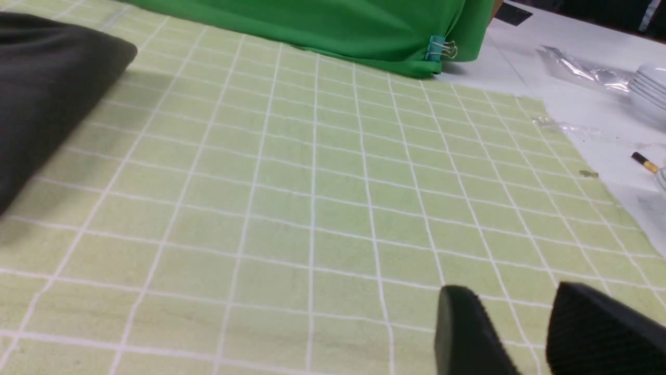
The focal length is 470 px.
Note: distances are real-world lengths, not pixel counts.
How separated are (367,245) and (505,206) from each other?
0.489 feet

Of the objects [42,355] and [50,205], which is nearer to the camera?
[42,355]

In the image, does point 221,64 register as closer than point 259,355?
No

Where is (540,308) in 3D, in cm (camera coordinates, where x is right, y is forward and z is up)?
(13.6, 32.7, -7.8)

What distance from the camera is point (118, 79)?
44.3cm

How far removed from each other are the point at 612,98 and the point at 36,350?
730 millimetres

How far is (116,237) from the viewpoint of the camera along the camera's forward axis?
0.298 metres

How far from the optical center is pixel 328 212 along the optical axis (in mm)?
360

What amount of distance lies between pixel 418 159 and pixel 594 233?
0.543ft

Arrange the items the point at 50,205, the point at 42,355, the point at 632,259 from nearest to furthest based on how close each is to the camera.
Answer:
the point at 42,355 → the point at 50,205 → the point at 632,259

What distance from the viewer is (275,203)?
0.355 metres

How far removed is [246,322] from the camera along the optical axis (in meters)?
0.270

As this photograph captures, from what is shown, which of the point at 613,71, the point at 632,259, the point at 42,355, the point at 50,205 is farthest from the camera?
the point at 613,71

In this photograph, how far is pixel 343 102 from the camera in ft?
1.652

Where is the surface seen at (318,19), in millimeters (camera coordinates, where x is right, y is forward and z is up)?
(-31, 589, 220)

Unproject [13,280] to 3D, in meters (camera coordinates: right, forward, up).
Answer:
(-0.180, 0.259, -0.047)

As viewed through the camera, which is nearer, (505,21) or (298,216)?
(298,216)

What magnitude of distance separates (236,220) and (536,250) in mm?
234

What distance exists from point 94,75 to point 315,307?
26.7 centimetres

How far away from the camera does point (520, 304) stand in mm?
327

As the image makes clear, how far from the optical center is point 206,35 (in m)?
0.561

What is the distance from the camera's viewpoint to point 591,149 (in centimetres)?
53.7

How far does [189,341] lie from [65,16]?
436 mm
